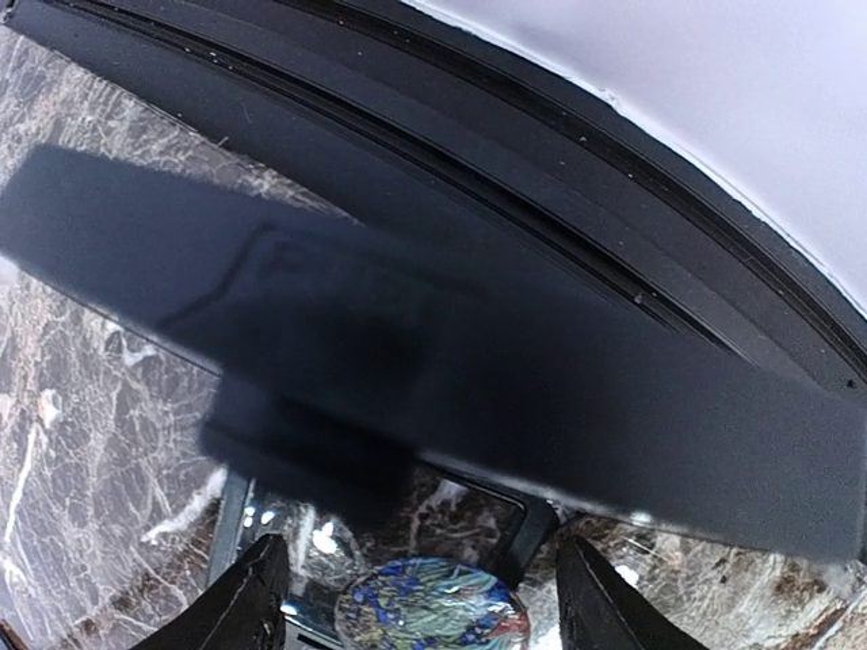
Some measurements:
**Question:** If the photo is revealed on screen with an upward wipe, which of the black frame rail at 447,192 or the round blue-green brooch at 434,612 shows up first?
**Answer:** the round blue-green brooch

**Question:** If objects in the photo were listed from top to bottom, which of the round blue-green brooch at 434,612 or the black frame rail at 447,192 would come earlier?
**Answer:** the black frame rail

